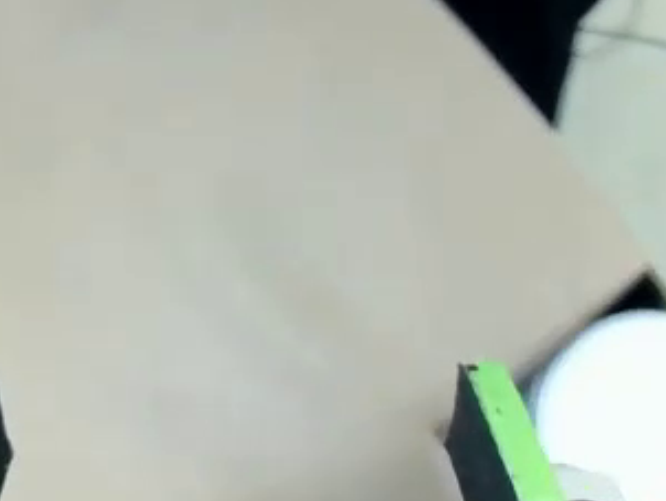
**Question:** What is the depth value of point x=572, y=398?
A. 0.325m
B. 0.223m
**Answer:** A

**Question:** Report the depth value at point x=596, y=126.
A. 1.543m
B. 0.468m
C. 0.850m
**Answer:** A

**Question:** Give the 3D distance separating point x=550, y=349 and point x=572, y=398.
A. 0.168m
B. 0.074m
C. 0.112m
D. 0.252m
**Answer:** A

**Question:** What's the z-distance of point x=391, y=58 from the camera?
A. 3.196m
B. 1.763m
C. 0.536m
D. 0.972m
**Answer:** C

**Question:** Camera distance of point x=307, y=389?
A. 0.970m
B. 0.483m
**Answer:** B

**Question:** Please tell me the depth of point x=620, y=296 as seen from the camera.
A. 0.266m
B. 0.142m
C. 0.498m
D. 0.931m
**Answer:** C

